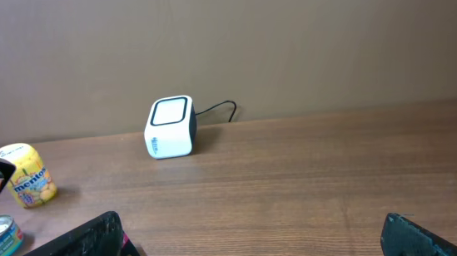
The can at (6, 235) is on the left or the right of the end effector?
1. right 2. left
2
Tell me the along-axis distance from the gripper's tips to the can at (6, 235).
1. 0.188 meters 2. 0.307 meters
1
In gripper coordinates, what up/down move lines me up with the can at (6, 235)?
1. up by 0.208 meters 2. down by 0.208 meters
2
